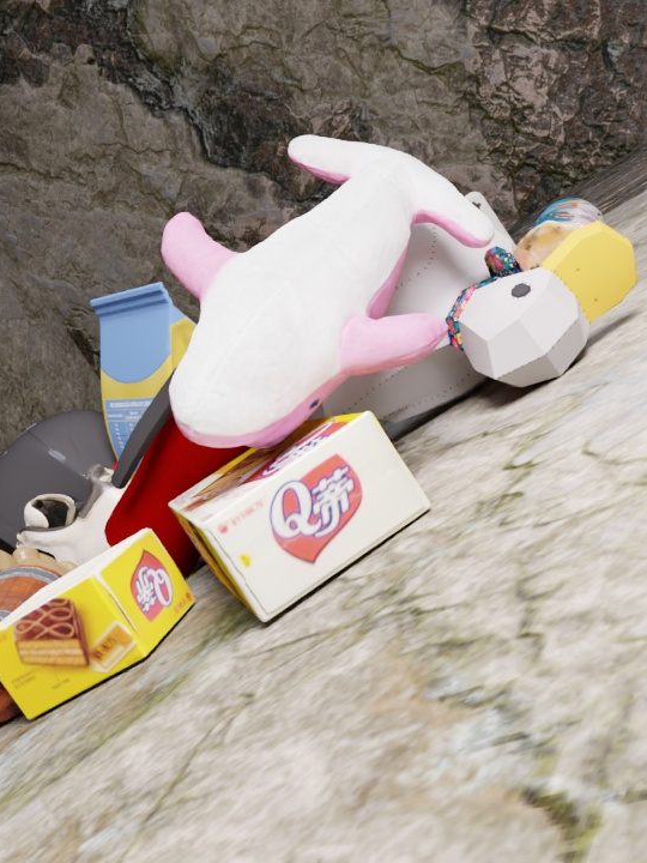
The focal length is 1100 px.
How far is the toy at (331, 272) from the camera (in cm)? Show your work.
Opposite edges: (162, 241), (497, 243)
Real size ≈ 20.9 cm
Apparent size = √((497 − 162)² + (243 − 241)²) = 335 px
Depth = focal length × real size ÷ apparent size = 1100 × 20.9 ÷ 335 = 68.6 cm
